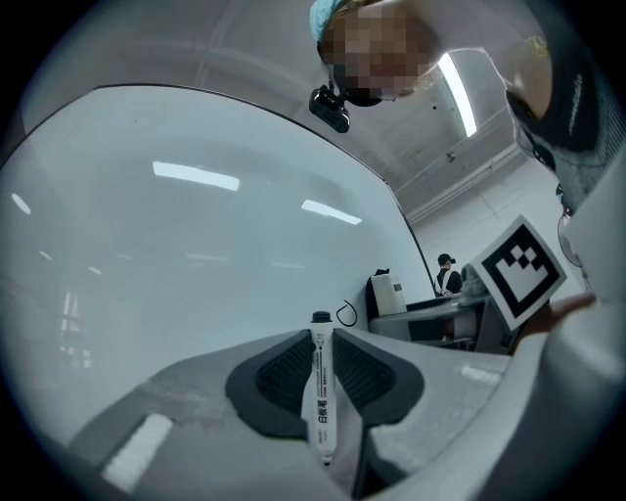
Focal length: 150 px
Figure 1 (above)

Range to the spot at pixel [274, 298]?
5.1 inches.
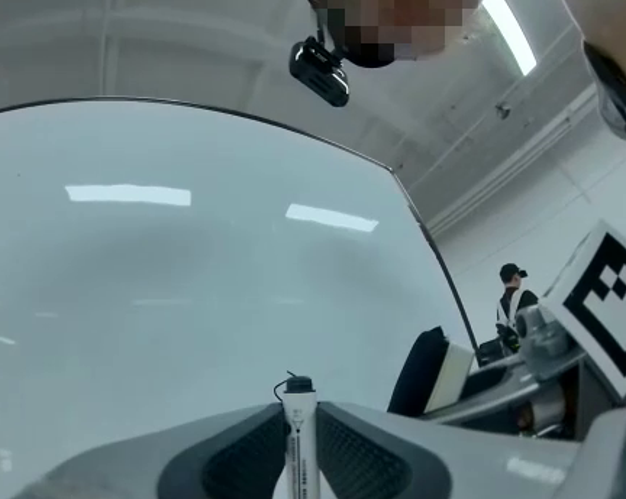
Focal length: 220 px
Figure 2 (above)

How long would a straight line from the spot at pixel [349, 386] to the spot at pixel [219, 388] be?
5.5 inches.
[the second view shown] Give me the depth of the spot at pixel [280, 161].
14.4 inches.
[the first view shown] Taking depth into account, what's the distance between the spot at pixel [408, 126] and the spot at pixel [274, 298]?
76.3 inches.
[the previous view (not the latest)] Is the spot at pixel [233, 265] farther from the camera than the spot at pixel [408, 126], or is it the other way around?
The spot at pixel [408, 126].
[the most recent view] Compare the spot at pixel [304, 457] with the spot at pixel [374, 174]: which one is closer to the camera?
The spot at pixel [304, 457].
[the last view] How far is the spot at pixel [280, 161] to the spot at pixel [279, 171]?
1.2 inches.
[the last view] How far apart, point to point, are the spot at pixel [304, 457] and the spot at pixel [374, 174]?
21.9 inches.
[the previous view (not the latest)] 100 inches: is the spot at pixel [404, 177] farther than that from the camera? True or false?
False.
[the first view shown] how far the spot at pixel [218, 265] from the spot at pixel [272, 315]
2.5 inches.
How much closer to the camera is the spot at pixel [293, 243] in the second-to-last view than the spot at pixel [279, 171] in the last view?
7.1 inches.
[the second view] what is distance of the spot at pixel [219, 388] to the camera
5.8 inches.
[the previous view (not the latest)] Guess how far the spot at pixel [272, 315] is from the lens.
4.8 inches.
